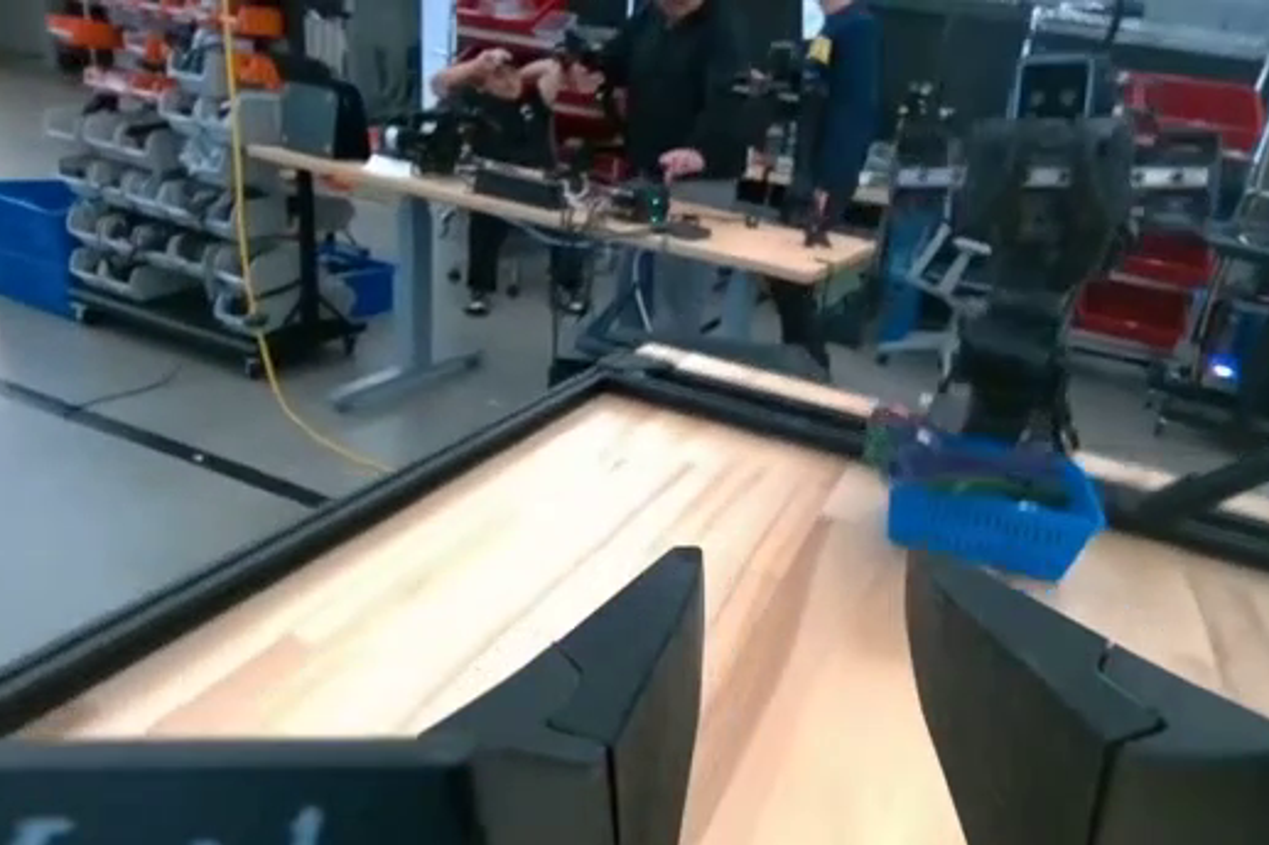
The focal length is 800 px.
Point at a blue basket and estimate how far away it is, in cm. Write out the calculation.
Position in the image: (1022, 539)
Edge pixels: (895, 542), (1102, 515)
Apparent span = √((1102 − 895)² + (542 − 515)²) = 209 px
Actual span ≈ 14.3 cm
Depth = focal length × actual span / apparent span = 800 × 14.3 / 209 = 54.7 cm
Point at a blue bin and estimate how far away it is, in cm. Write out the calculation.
Position in the image: (25, 241)
Edge pixels: (19, 180), (19, 300)
Apparent span = 300 − 180 = 120 px
Actual span ≈ 43.1 cm
Depth = focal length × actual span / apparent span = 800 × 43.1 / 120 = 287.3 cm
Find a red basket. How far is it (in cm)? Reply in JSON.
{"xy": [1181, 99], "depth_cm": 361.7}
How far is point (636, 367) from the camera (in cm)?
79.6
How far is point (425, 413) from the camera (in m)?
2.677
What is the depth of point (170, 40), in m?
2.445
